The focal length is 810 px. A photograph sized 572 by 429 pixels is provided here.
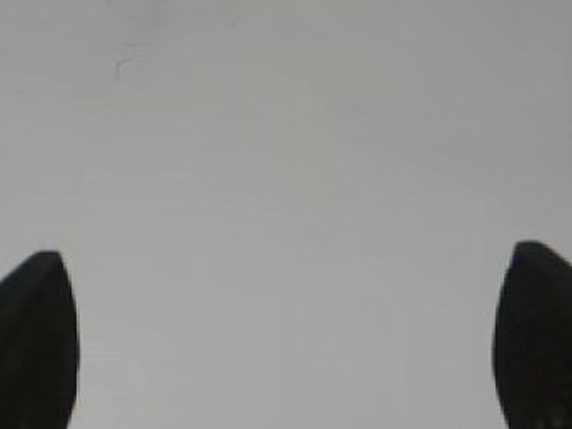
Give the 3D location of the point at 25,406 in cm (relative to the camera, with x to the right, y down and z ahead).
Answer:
(-3.1, 2.3, 10.2)

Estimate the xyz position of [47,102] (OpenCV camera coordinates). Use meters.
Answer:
(-0.117, -0.055, 0.402)

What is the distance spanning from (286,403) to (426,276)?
84 mm

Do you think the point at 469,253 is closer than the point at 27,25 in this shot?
Yes

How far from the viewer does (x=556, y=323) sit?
3.97 inches

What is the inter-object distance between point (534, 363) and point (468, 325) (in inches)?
9.70

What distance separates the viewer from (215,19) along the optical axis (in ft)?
1.44

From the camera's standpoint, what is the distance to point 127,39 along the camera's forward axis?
427 mm

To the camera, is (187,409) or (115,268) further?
(115,268)

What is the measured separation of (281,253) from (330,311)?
1.35 inches

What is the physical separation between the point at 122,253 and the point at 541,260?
268 mm

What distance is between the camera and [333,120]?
40.5 centimetres

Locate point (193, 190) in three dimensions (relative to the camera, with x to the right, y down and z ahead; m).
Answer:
(-0.043, -0.011, 0.378)

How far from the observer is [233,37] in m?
0.43

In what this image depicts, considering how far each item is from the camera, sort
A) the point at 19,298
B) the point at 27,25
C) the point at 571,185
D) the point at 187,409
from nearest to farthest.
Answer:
the point at 19,298 → the point at 187,409 → the point at 571,185 → the point at 27,25

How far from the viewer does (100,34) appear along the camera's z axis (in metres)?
0.43

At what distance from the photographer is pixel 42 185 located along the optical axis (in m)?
0.38

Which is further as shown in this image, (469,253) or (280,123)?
(280,123)

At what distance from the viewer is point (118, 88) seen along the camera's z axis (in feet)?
1.34

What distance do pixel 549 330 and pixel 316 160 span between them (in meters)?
0.29

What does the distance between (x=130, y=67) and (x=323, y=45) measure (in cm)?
10.3

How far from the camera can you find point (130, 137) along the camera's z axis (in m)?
0.39

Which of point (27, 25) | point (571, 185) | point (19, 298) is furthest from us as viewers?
point (27, 25)
